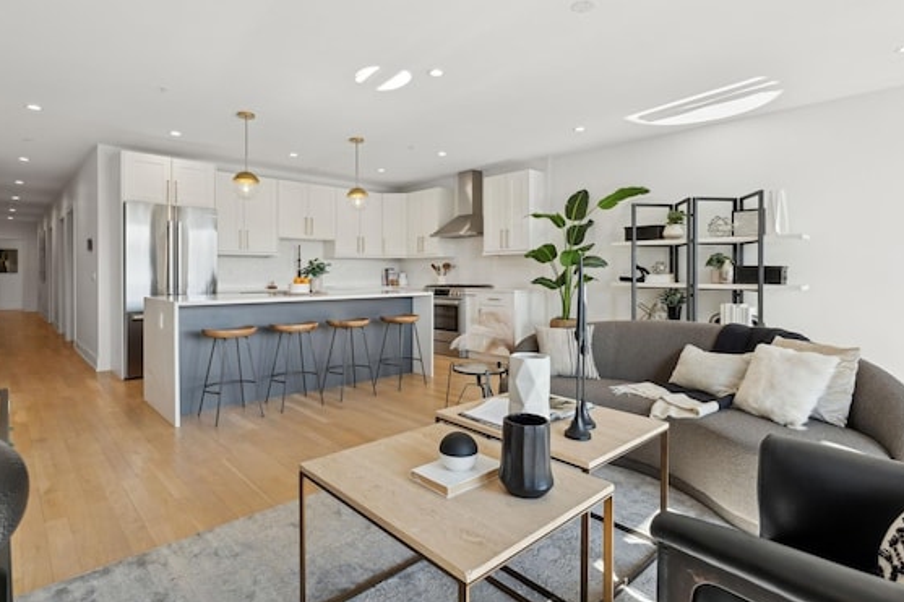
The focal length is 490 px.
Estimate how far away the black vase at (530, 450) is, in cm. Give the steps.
Edges: (523, 413), (529, 499)
Actual span ≈ 23.8 cm
Span in pixels = √((529 - 523)² + (499 - 413)²) = 86 px
Distance = focal length · actual span / span in pixels = 490 · 23.8 / 86 = 135.6 cm
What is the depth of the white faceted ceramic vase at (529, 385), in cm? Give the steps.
Edges: (530, 352), (528, 414)
Actual span ≈ 23.2 cm
Span in pixels = √((530 - 528)² + (414 - 352)²) = 62 px
Distance = focal length · actual span / span in pixels = 490 · 23.2 / 62 = 183.4 cm
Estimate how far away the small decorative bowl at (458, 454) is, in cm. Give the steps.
Edges: (458, 430), (458, 472)
Actual span ≈ 12.5 cm
Span in pixels = 472 - 430 = 42 px
Distance = focal length · actual span / span in pixels = 490 · 12.5 / 42 = 145.8 cm
